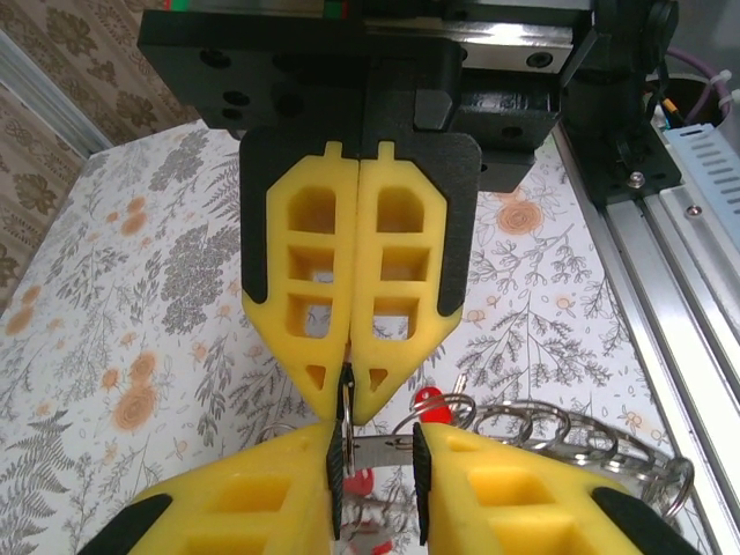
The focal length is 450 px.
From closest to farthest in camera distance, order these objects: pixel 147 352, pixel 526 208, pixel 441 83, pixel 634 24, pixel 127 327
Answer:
pixel 441 83 < pixel 634 24 < pixel 526 208 < pixel 147 352 < pixel 127 327

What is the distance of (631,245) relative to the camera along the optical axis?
0.358 metres

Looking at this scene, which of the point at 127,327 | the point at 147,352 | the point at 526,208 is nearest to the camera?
the point at 526,208

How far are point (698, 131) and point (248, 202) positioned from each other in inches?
17.84

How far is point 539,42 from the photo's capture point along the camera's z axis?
0.336ft

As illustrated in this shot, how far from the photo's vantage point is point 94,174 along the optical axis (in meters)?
0.726

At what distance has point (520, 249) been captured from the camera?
0.388m

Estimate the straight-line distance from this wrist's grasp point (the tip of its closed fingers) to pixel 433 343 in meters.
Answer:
0.025

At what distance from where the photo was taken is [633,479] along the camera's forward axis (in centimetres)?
26.9

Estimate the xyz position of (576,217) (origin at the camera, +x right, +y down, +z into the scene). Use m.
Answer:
(0.175, -0.052, 0.388)

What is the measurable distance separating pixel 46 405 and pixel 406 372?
512 mm

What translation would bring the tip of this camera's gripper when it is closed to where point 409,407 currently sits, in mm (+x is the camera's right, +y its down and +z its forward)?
(25, 63, 247)

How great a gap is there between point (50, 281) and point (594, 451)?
0.656 m

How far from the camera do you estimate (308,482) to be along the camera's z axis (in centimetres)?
6.8

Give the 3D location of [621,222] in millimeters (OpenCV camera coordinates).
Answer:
(206, -46, 373)

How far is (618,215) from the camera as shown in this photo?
1.238ft

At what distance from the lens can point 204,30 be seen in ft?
0.320

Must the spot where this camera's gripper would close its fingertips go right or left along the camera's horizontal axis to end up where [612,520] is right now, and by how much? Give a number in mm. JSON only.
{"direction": "right", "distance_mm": 29}

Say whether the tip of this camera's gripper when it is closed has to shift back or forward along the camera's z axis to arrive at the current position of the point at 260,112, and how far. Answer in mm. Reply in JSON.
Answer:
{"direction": "forward", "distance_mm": 24}

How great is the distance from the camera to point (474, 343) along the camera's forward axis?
0.353m

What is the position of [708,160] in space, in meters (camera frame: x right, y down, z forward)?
(0.284, -0.100, 0.379)

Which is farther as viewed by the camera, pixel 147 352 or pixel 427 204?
pixel 147 352

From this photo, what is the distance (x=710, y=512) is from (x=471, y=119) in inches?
10.69

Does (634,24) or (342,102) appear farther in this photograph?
(634,24)

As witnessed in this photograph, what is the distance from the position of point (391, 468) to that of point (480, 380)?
0.090 metres

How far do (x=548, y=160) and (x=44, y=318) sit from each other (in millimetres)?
609
